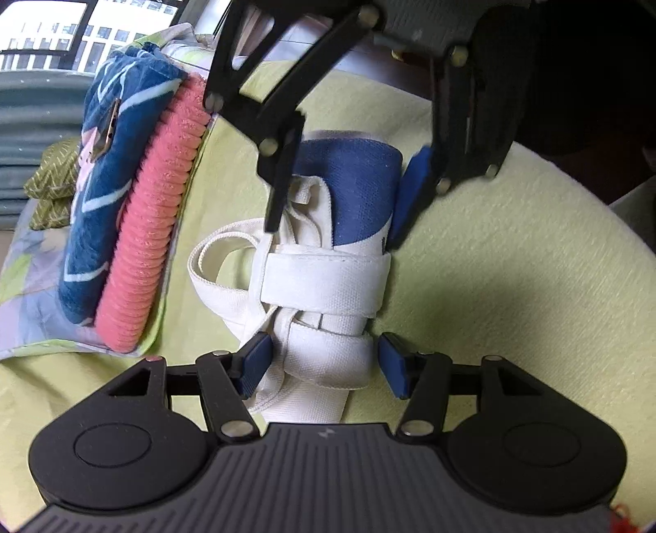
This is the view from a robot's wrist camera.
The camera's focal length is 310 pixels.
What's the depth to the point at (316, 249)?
149 mm
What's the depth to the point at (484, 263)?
127 mm
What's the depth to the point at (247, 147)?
272 mm
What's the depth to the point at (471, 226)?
132 mm
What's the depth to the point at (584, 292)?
96 mm
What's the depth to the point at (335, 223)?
148 mm
